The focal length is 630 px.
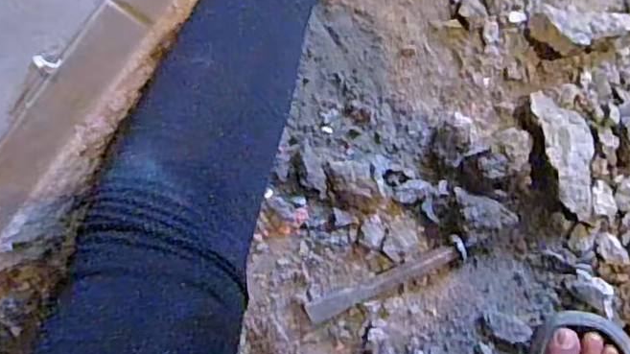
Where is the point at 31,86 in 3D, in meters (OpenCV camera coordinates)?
(-0.196, -0.062, 0.469)

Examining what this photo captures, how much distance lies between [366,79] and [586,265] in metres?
0.291

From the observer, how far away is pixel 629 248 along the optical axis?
59.7 centimetres

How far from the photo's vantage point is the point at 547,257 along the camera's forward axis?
2.033 feet

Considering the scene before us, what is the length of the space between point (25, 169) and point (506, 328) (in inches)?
18.51

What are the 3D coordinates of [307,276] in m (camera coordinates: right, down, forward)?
(-0.005, 0.101, 0.639)

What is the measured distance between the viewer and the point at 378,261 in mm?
638

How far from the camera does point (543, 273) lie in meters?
0.623

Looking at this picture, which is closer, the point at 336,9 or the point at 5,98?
the point at 5,98

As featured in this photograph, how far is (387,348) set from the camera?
2.095ft

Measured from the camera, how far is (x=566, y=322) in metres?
0.594

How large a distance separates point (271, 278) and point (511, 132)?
10.96 inches

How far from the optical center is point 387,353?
63.9 centimetres

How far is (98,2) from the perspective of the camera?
470 millimetres

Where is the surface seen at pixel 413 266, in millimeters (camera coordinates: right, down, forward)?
(102, 91, 629)

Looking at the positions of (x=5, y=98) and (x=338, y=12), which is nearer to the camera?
(x=5, y=98)

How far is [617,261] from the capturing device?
59.6 cm

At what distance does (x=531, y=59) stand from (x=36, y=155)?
0.462 meters

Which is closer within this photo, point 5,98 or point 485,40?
point 5,98

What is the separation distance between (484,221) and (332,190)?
152mm

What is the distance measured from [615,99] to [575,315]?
0.716ft
